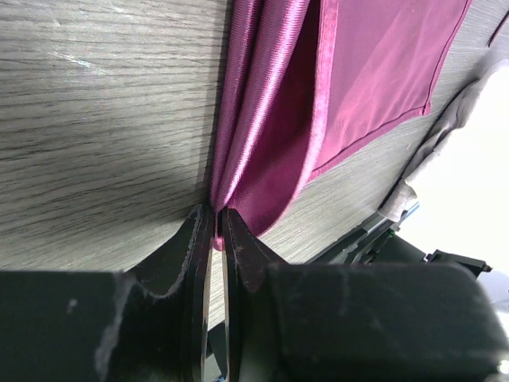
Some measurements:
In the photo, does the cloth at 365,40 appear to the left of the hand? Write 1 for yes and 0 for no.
0
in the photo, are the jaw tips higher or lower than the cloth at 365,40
lower
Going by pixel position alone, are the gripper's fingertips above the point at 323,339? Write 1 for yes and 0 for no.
1
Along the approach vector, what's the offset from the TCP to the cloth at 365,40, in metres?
0.080
